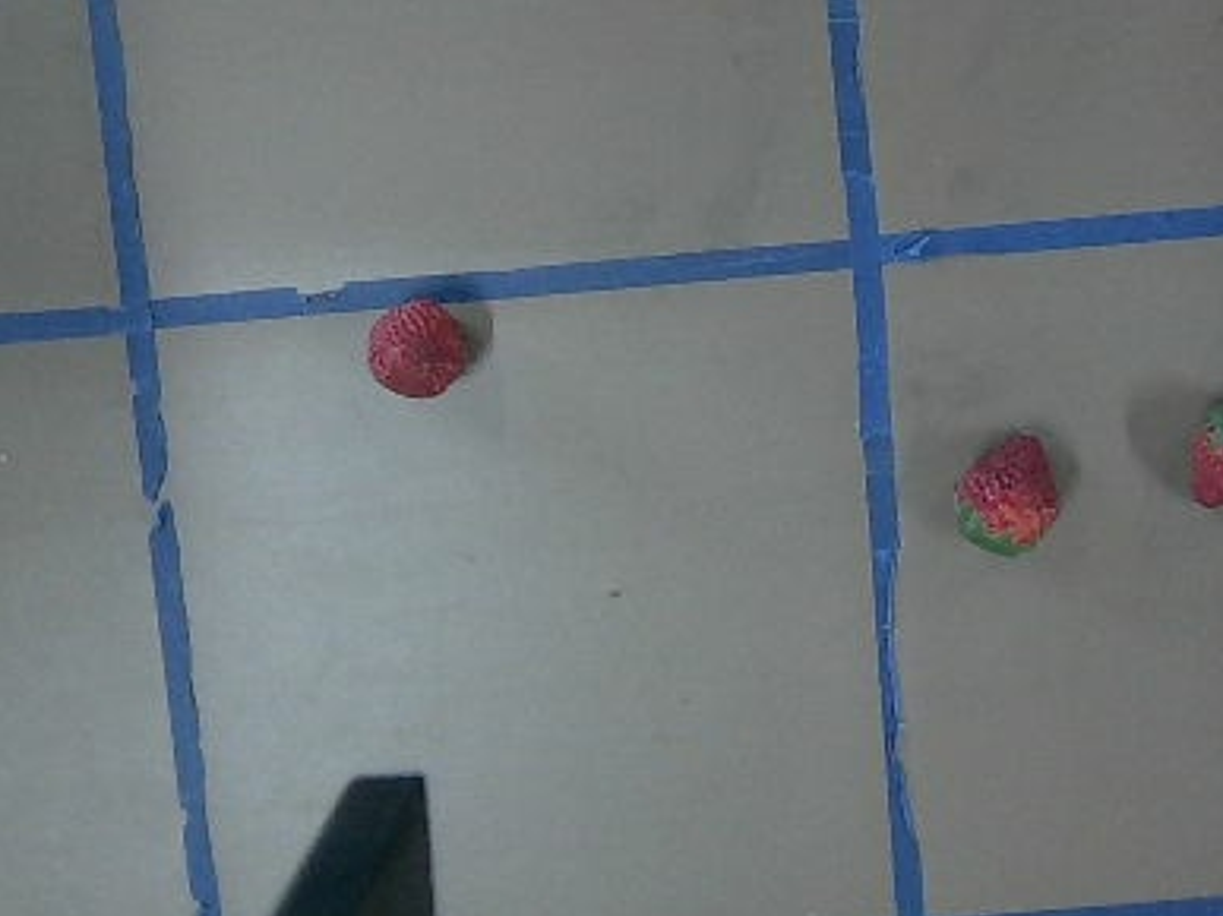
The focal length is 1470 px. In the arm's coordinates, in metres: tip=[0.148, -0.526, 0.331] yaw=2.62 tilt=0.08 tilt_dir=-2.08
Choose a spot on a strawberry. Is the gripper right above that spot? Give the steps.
Strawberry: at (1009, 497)
Spot straight below the gripper: (805, 424)
Gap right in the picture ≈ 0.064 m
Gap up in the picture ≈ -0.021 m
Picture right, in the arm's axes = (cos(yaw), sin(yaw)) = (cos(2.62), sin(2.62)) = (-0.867, 0.498)
Picture up, in the arm's axes = (-sin(yaw), cos(yaw)) = (-0.498, -0.867)
Move = gap right × picture right + gap up × picture up = 0.064 × (-0.867, 0.498) + (-0.021) × (-0.498, -0.867) = (-0.045, 0.050) m
New position = tip + move = (0.148, -0.526) + (-0.045, 0.050) = (0.103, -0.476) m
Distance to move = √((-0.045)² + 0.050²) = 0.067 m
Lined up (within 0.02 m)? 0.067 ≥ 0.02, so no
